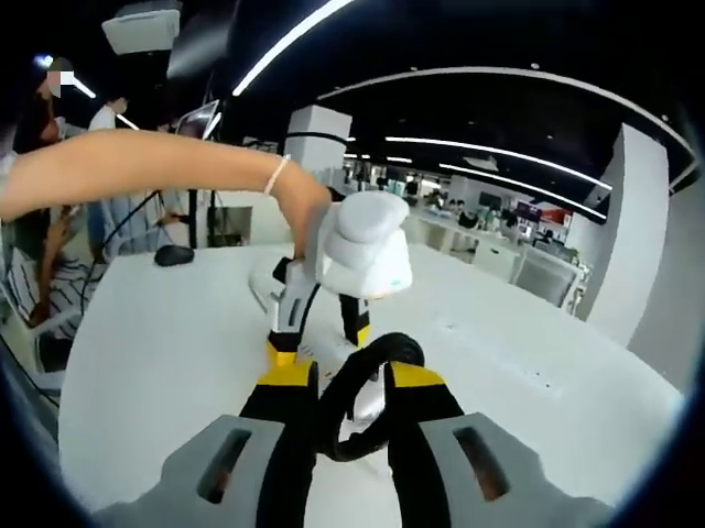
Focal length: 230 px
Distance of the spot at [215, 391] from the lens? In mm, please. It's roughly 182 millimeters from the lens.
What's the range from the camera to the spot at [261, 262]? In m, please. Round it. The spot at [261, 262] sits about 0.51 meters away.
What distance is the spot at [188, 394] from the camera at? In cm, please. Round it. 16 centimeters or so.
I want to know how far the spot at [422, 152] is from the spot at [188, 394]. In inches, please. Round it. ~232 inches
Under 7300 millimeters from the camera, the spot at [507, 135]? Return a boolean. true
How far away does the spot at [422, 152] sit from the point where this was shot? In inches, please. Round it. I'd say 197 inches.
